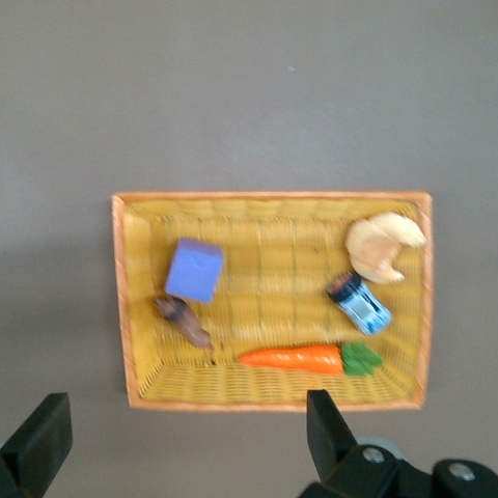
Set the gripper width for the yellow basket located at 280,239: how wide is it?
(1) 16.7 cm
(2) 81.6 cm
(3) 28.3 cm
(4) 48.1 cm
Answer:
3
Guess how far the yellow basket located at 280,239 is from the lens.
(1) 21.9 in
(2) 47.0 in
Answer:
1
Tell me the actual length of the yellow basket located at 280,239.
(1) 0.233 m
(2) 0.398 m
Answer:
2
